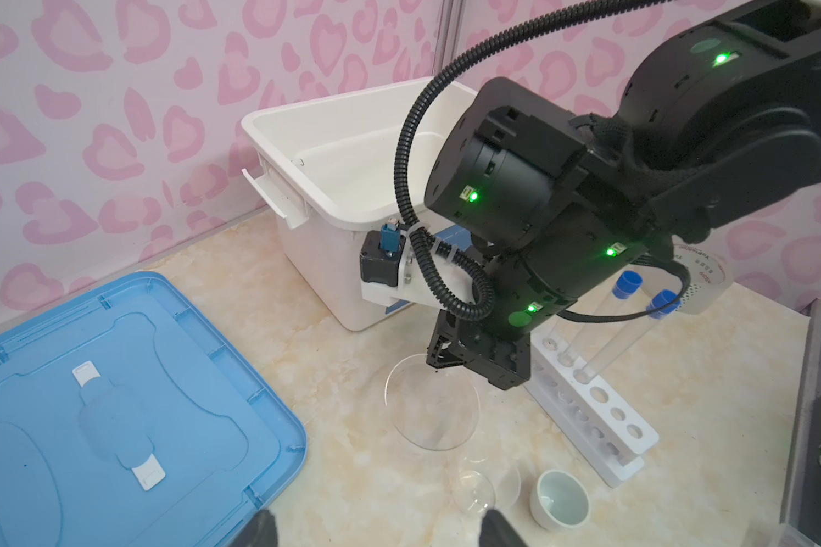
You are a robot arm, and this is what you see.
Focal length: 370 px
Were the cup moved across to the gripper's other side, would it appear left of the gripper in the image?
yes
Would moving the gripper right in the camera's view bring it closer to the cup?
yes
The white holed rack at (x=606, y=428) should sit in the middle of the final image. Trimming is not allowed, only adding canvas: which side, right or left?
right
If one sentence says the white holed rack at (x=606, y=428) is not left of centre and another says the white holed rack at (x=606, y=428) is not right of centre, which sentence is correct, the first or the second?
the first
